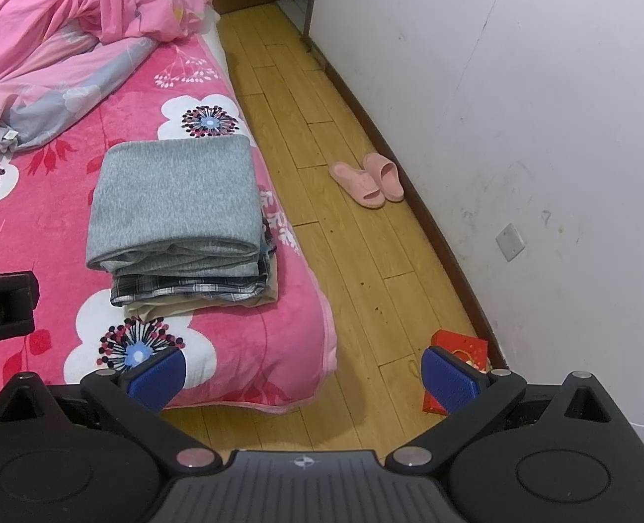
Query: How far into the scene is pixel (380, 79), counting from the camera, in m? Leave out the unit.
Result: 1.315
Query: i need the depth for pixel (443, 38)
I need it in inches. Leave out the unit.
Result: 36.6
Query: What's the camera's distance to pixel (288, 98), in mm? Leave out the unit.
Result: 1572
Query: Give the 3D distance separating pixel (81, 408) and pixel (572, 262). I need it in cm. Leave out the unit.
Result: 94.5
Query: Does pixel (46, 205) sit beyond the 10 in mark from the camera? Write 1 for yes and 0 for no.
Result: 1
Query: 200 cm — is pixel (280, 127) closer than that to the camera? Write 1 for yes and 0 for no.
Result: 1
